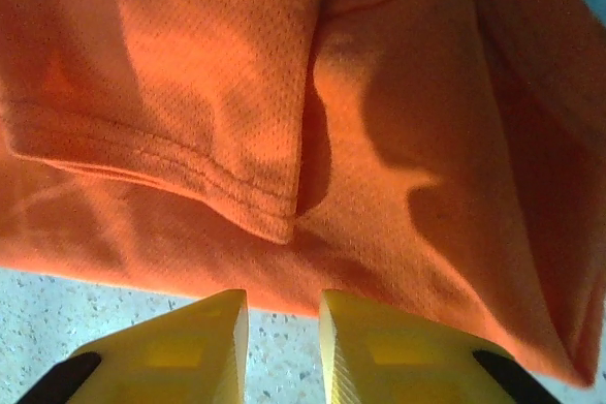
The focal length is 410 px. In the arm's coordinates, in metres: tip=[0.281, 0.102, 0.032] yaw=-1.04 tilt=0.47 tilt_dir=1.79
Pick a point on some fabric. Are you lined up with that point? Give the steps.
Fabric: at (283, 103)
Spot straight below the gripper: (306, 277)
Gap right in the image ≈ -0.003 m
Gap up in the image ≈ 0.046 m
Image right, in the arm's axes = (cos(yaw), sin(yaw)) = (cos(-1.04), sin(-1.04)) = (0.506, -0.862)
Image up, in the arm's axes = (-sin(yaw), cos(yaw)) = (0.862, 0.506)
Move = gap right * image right + gap up * image up = -0.003 * (0.506, -0.862) + 0.046 * (0.862, 0.506) = (0.038, 0.026) m
New position = tip + move = (0.281, 0.102) + (0.038, 0.026) = (0.319, 0.128) m
Length of the move = sqrt(0.038^2 + 0.026^2) = 0.046 m
Lined up (within 0.02 m)? 0.046 >= 0.02, so no
